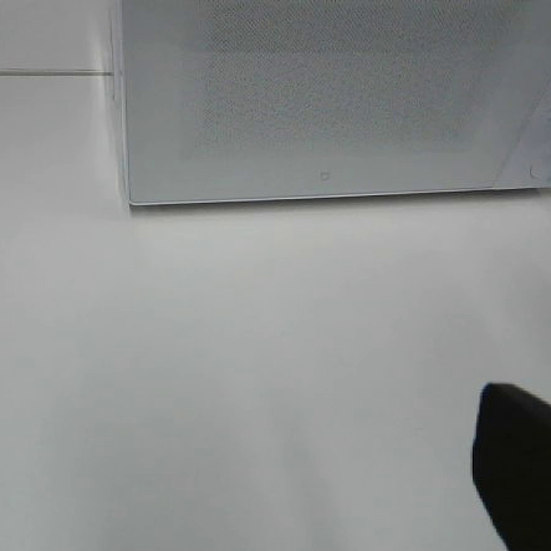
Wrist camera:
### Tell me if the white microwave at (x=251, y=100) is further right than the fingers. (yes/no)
Yes.

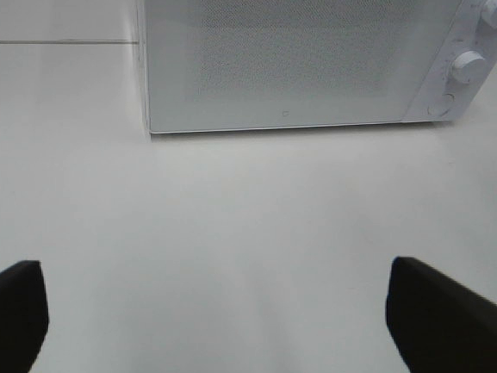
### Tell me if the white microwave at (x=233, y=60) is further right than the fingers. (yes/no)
Yes.

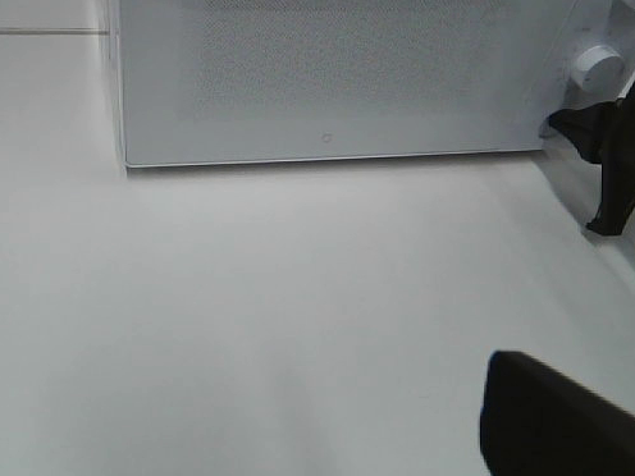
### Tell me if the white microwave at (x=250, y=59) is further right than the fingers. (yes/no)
Yes.

